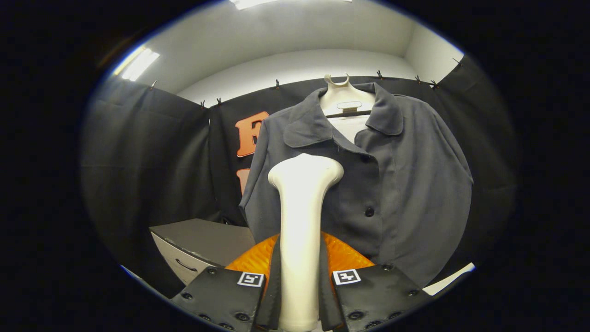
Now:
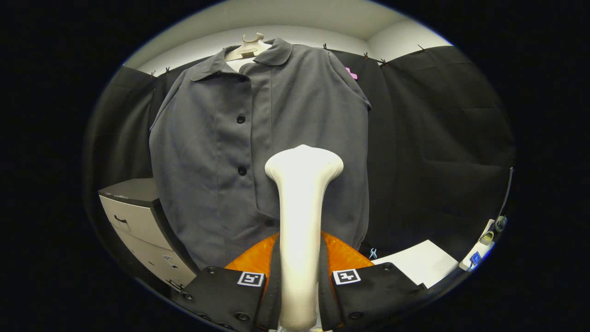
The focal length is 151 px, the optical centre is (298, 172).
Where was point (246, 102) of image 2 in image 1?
[376, 191]
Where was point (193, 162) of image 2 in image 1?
hidden
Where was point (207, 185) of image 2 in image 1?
hidden
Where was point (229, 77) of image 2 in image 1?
[345, 152]
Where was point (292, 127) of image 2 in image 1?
[417, 218]
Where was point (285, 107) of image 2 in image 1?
[412, 195]
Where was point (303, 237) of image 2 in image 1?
on the gripper
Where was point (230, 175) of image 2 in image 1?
hidden
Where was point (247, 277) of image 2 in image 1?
on the gripper
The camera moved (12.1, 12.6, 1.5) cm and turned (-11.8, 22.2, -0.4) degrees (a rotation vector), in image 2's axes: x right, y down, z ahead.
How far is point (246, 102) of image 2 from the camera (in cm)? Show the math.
Same point in image 1: (376, 191)
Lens distortion: too large to triangulate
Depth by eye ≈ 22.6 cm
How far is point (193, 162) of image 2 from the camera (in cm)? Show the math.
Same point in image 1: hidden, so can't triangulate
Depth by eye ≈ 22.6 cm
